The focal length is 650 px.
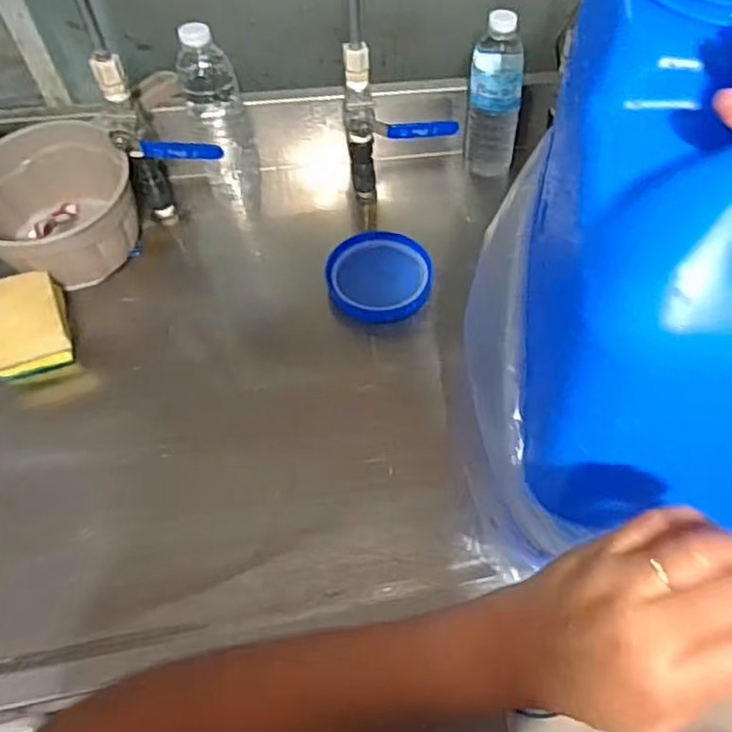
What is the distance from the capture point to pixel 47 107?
2.836 ft

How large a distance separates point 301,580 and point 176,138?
0.56m

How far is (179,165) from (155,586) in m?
0.56

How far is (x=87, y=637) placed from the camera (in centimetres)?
59.9

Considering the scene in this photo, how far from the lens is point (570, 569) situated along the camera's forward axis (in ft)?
0.95

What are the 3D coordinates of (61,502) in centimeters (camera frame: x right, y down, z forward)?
(-26.9, 12.1, 64.5)

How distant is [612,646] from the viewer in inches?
10.24

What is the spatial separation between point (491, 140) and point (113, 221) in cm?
46.9

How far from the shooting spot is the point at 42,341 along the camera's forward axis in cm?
70.5

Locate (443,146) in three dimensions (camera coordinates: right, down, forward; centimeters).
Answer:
(11.6, -30.9, 87.7)

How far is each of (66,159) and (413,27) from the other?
46.8 cm

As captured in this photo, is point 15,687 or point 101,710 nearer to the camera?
point 101,710

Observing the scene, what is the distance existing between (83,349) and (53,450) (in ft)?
0.41

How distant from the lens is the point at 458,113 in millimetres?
828

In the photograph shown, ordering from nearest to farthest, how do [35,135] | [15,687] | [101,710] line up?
[101,710] < [15,687] < [35,135]

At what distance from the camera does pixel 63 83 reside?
0.87 m

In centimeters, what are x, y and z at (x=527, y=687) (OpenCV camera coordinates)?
(7.5, 14.2, 28.7)

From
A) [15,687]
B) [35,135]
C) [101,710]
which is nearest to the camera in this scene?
[101,710]

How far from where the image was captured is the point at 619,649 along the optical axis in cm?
25.8

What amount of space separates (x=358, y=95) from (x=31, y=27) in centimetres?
40.4

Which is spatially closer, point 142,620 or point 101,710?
point 101,710

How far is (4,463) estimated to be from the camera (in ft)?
2.23

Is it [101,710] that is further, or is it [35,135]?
[35,135]
